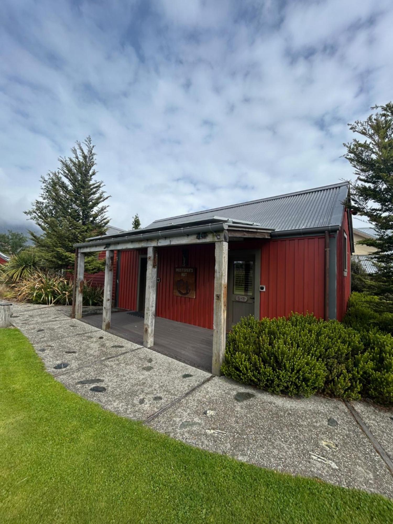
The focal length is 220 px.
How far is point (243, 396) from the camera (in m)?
2.957
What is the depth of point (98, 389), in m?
3.020
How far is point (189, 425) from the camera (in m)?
2.354
